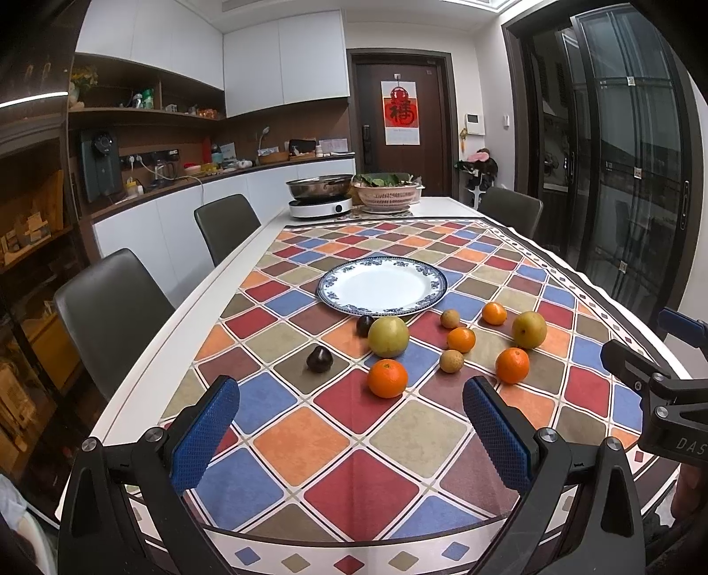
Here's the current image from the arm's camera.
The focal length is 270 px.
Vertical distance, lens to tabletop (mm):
218
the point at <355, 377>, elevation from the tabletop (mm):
0
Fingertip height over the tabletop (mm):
123
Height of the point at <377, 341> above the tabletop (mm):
28
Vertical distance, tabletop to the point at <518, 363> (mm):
30
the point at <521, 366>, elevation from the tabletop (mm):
27
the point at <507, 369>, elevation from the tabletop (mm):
23
